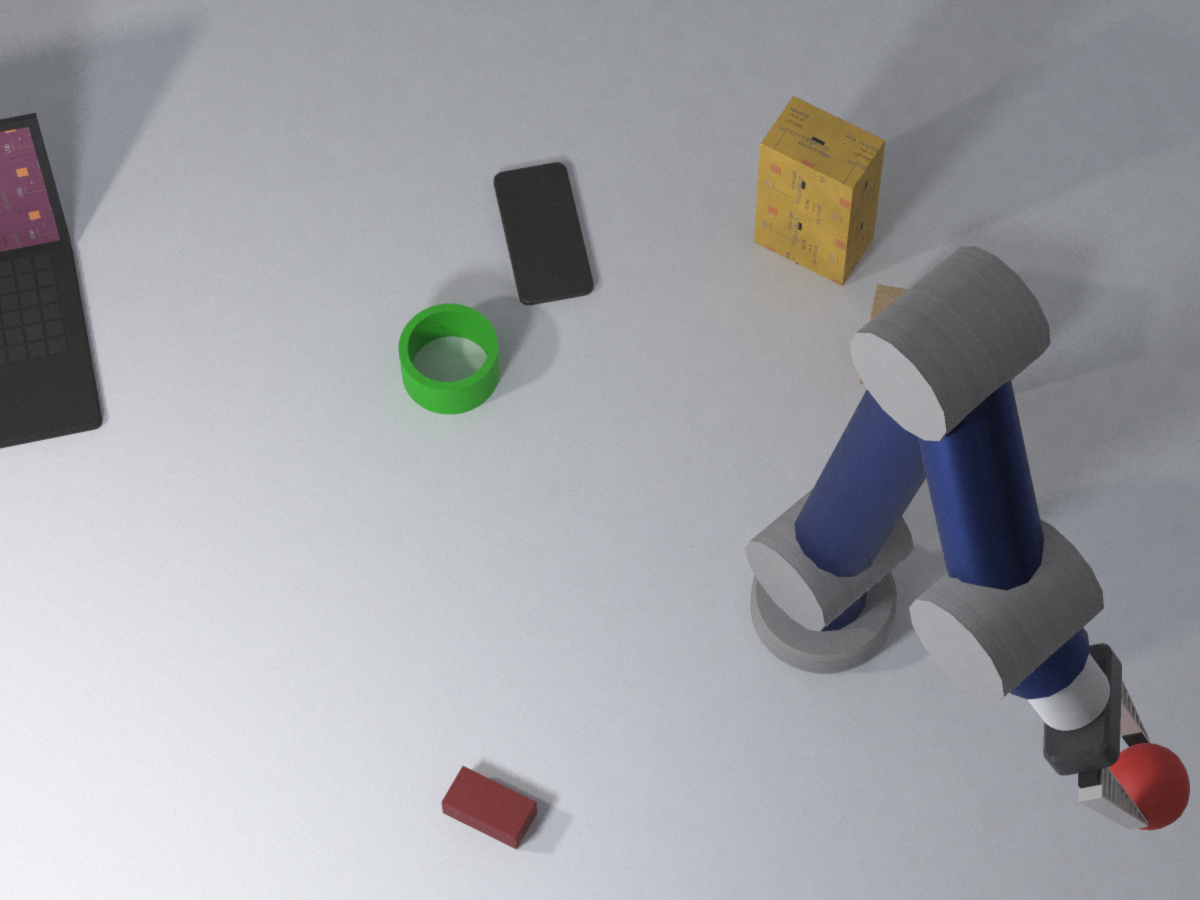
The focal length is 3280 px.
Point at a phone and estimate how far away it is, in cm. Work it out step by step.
Pixel: (543, 234)
Edges: (506, 241), (579, 225)
Apparent size = √((579 − 506)² + (241 − 225)²) = 75 px
Actual size ≈ 7.2 cm
Distance = focal length × actual size ÷ apparent size = 3280 × 7.2 ÷ 75 = 314.9 cm
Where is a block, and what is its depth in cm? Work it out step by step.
Pixel: (489, 807)
Edges: (450, 787), (528, 826)
Apparent size = √((528 − 450)² + (826 − 787)²) = 87 px
Actual size ≈ 7.8 cm
Distance = focal length × actual size ÷ apparent size = 3280 × 7.8 ÷ 87 = 294.1 cm
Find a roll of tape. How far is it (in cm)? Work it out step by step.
Pixel: (449, 326)
Edges: (442, 304), (457, 413)
Apparent size = √((457 − 442)² + (413 − 304)²) = 110 px
Actual size ≈ 10.4 cm
Distance = focal length × actual size ÷ apparent size = 3280 × 10.4 ÷ 110 = 310.1 cm
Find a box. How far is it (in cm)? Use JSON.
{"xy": [818, 190], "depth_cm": 301.6}
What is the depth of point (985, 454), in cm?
239.9
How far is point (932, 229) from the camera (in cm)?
316.5
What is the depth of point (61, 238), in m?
3.15
